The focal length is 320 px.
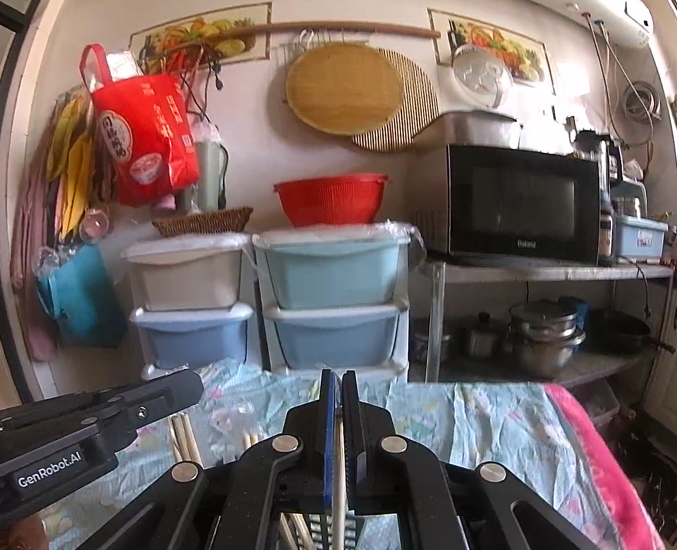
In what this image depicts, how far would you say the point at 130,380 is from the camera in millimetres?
1025

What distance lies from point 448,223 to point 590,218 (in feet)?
1.180

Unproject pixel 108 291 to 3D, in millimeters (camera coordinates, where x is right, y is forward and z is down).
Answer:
(-809, 914, 42)

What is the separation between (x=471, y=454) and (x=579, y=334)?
642mm

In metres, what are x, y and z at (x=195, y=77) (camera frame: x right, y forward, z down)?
(-0.490, 0.880, -0.698)

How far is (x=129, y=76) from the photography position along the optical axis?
0.629m

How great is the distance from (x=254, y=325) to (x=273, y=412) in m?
0.296

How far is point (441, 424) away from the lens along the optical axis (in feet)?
1.476

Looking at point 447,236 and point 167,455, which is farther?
point 447,236

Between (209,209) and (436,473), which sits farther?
(209,209)

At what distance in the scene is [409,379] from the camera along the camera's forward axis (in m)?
0.823

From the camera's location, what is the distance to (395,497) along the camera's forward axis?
0.199 ft

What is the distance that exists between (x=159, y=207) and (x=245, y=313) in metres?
0.497

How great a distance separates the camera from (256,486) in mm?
58

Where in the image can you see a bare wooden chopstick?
(339, 486)

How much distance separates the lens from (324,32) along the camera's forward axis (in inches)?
34.99

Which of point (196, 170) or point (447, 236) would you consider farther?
point (196, 170)

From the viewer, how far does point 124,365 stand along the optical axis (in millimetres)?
1013
